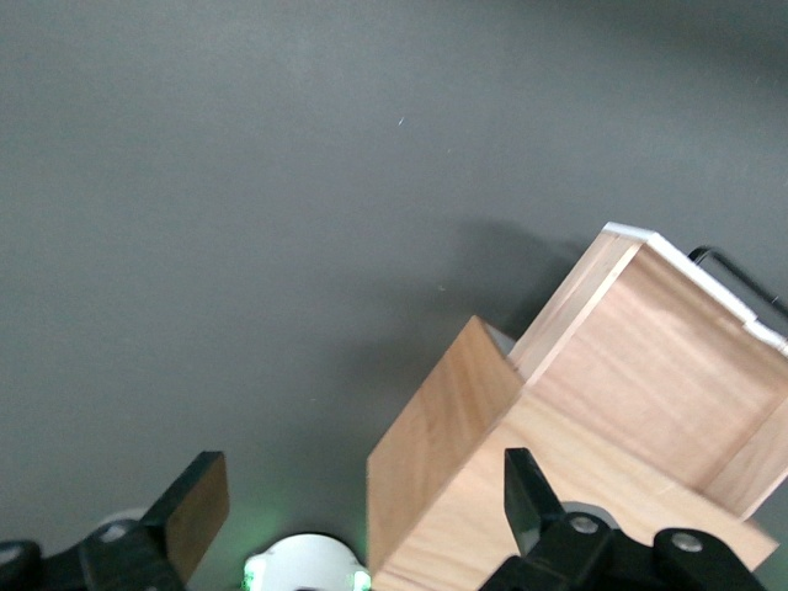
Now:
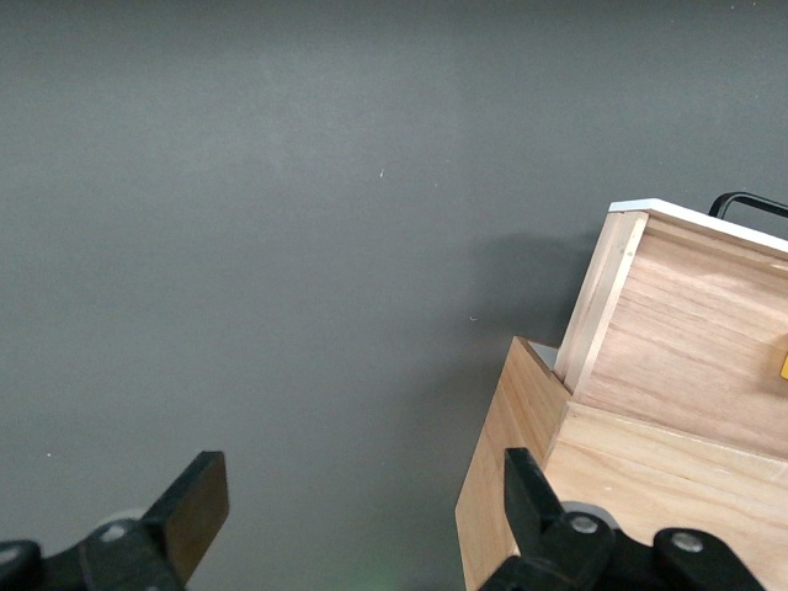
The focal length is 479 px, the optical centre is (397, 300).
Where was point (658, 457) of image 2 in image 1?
[579, 455]
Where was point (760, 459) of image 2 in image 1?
[656, 475]
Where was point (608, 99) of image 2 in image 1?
[629, 124]
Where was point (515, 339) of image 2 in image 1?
[473, 318]
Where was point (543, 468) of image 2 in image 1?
[482, 442]
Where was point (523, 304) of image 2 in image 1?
[491, 289]
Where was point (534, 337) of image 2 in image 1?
[492, 322]
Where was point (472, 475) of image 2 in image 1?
[396, 431]
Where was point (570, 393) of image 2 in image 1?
[522, 382]
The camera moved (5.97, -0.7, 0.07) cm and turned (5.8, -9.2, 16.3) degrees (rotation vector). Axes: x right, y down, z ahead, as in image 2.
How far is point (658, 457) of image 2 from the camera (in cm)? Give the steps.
In image 1: (579, 455)
Lens distortion: small
With the camera's turn undone = (579, 455) rotated by (-5.8, 9.2, -16.3) degrees = (731, 449)
Shift in x = 731 - 658 = 73 px
Pixels from centre = 731 - 397 = 334 px
Depth = (focal length × move right - pixels from centre × move ahead) / shift = (479 × 5.97 - 334 × 0.07) / 73 = (2859.63 - 23.38) / 73 = 2836.25 / 73 = 38.9 cm
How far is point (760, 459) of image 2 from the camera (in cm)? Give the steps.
In image 1: (656, 475)
Lens distortion: small
With the camera's turn undone = (656, 475) rotated by (-5.8, 9.2, -16.3) degrees = (833, 451)
Shift in x = 833 - 760 = 73 px
Pixels from centre = 833 - 397 = 436 px
Depth = (focal length × move right - pixels from centre × move ahead) / shift = (479 × 5.97 - 436 × 0.07) / 73 = (2859.63 - 30.52) / 73 = 2829.11 / 73 = 38.8 cm
